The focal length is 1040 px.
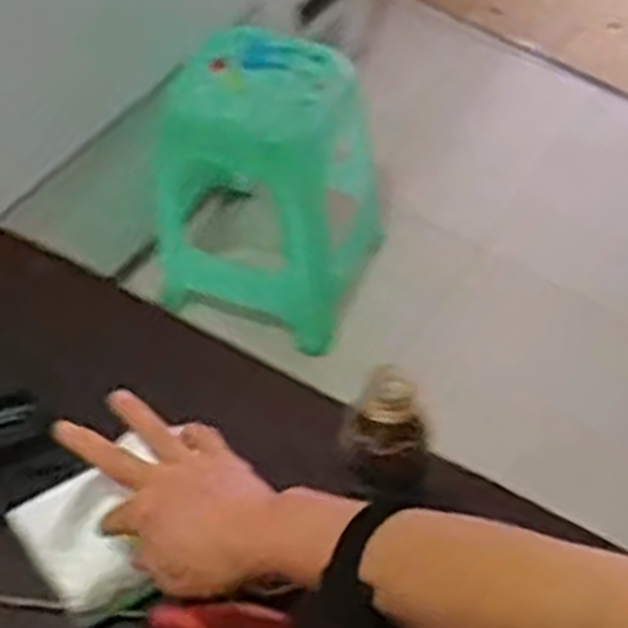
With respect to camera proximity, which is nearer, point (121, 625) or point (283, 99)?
point (121, 625)

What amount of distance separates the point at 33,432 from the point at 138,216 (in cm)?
90.3

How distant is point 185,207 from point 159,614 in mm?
1040

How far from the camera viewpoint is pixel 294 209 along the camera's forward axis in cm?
170.4

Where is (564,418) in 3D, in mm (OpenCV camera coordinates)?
(488, 203, 1981)

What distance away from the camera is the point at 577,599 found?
0.432m

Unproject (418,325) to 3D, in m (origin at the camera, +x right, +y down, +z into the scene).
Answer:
(0.200, 0.022, 1.971)

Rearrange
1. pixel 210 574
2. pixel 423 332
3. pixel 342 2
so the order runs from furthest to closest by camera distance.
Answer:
pixel 342 2 → pixel 423 332 → pixel 210 574

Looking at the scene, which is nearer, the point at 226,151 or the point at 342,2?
the point at 226,151

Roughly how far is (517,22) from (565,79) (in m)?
0.209

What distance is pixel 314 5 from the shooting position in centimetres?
219.6

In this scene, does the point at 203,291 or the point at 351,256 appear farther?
the point at 351,256

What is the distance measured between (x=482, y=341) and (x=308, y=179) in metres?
0.487

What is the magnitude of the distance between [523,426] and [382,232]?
46.4 cm

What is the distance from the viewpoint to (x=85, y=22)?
1556 mm

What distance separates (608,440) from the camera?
1.978 m

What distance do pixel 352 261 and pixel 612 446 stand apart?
621mm

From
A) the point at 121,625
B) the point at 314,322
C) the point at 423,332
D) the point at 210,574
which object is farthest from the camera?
the point at 423,332

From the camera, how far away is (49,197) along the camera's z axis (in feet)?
5.510

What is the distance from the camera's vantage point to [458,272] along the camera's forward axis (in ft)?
6.459

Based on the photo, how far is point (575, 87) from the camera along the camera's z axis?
2372mm

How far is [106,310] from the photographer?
954 millimetres

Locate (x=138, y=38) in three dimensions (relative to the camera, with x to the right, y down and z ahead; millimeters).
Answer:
(-251, -395, 1610)
